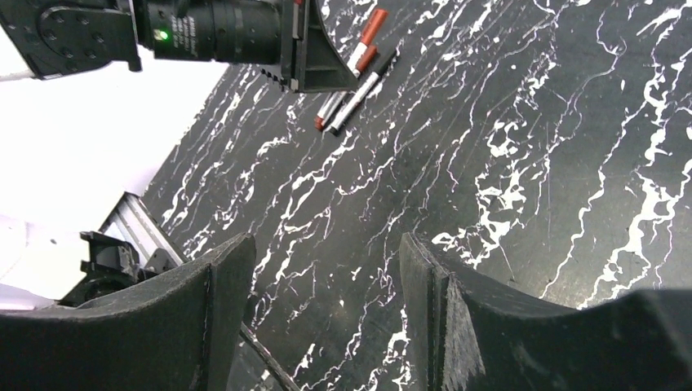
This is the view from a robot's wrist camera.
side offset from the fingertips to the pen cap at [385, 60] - 0.068 meters to the right
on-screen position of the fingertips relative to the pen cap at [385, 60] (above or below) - below
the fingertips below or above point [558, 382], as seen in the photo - above
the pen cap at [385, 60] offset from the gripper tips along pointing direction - 0.370 meters
